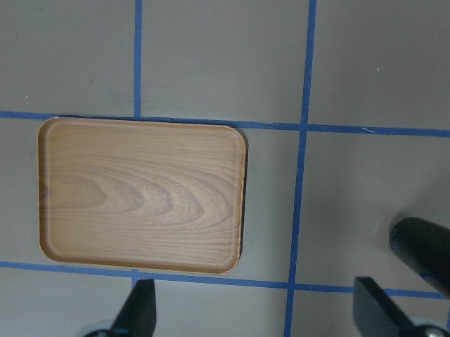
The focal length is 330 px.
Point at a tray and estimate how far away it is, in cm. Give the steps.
Position in the image: (143, 194)
Edge pixels: (39, 189), (242, 201)
Size in the image = √((242 - 39)² + (201 - 189)²) = 203 px
Actual size ≈ 31.3 cm
Depth = focal length × actual size / size in the image = 330 × 31.3 / 203 = 50.9 cm
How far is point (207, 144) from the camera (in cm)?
48.0
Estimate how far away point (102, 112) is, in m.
0.485
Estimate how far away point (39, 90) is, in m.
0.487
